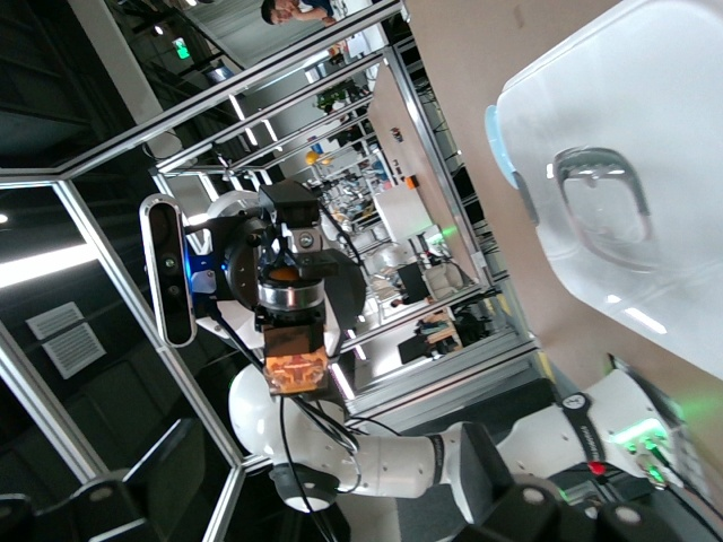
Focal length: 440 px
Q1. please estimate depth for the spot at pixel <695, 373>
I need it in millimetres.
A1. 604 millimetres

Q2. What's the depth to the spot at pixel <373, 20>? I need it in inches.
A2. 50.1 inches

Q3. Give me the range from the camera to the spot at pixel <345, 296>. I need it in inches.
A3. 16.5 inches

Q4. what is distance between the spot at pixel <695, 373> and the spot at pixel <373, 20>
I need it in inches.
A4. 46.8 inches

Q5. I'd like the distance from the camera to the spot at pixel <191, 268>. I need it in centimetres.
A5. 35.5 centimetres

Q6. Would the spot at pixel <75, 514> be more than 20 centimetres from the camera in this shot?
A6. No

